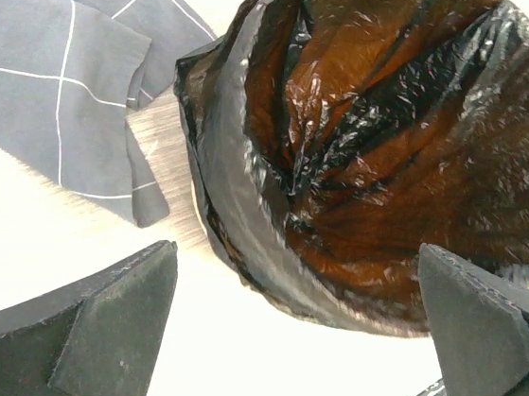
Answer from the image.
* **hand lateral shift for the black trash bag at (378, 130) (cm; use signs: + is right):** +7
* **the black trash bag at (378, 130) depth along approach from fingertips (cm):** 22
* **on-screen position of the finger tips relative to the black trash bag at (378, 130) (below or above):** below
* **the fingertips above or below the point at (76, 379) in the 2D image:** above
